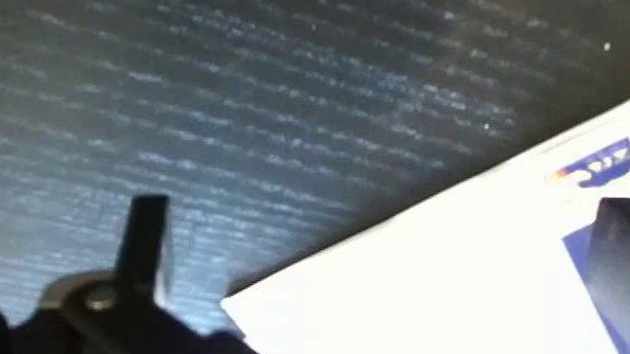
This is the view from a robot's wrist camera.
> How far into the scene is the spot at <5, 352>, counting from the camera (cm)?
It's about 10.5 cm away.
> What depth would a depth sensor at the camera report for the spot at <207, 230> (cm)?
Estimated at 24.1 cm.
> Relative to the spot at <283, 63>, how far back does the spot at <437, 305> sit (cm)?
4.8 cm.
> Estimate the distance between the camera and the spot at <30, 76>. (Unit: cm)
The spot at <30, 76> sits about 21.0 cm away.
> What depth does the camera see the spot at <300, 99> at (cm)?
That's 22.1 cm.
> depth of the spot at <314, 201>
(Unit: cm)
Roughly 23.9 cm from the viewpoint.
